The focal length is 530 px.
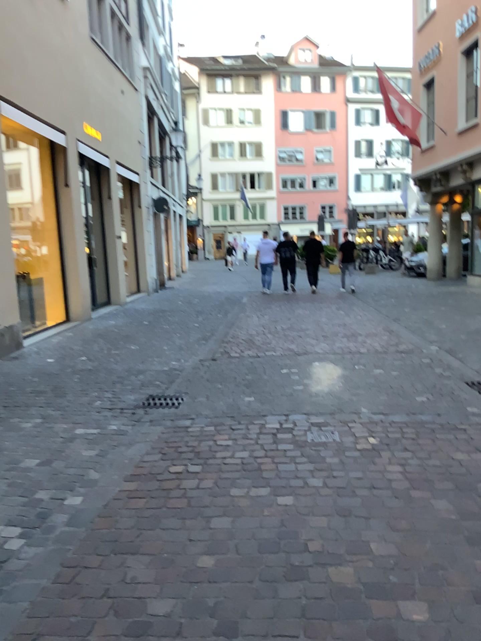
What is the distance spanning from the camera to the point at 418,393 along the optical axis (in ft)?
15.2

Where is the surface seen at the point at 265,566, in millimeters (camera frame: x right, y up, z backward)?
(108, -1049, -2203)

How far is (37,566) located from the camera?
231 cm

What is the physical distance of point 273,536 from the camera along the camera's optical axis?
2.43 metres

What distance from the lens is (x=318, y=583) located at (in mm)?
2064

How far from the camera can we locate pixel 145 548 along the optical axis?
240 cm

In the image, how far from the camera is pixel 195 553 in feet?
7.63

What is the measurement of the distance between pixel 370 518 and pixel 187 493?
0.99m

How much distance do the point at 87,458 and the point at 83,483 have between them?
16.1 inches

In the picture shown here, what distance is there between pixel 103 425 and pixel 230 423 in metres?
1.03

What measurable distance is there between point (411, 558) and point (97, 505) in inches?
63.5

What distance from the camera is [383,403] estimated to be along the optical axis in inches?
174

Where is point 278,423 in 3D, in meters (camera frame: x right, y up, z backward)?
(0.30, -0.84, -4.06)

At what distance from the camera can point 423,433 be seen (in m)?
3.67

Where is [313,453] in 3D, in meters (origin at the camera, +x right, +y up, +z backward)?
(0.47, -0.89, -3.39)

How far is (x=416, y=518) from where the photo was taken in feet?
8.27
